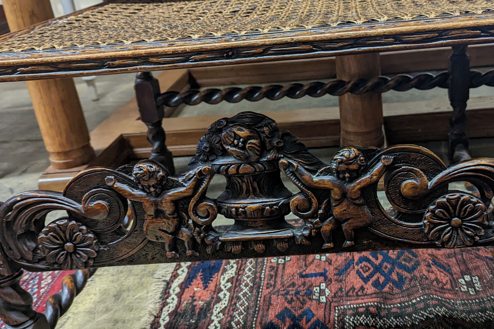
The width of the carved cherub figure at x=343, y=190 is 12 cm.
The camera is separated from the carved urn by 74 cm.
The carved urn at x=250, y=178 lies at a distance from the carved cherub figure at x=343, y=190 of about 11 cm.
